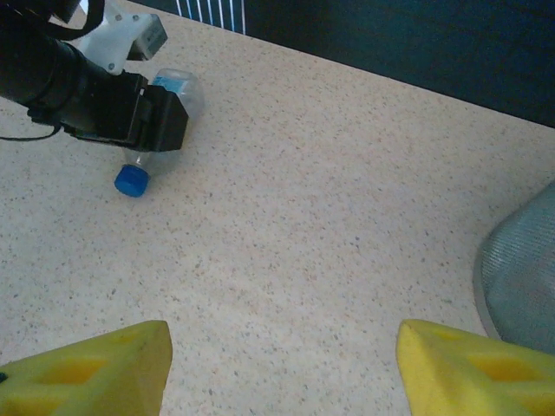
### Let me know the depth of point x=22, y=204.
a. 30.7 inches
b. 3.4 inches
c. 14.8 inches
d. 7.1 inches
c

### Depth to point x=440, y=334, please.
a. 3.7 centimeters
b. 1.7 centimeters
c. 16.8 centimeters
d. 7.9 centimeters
d

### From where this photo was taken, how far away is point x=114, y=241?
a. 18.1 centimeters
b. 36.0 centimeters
b

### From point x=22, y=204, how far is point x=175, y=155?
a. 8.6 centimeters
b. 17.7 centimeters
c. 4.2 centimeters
b

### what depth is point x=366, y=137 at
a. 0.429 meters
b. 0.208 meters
a

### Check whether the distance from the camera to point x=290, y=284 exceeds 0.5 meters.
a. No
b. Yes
a

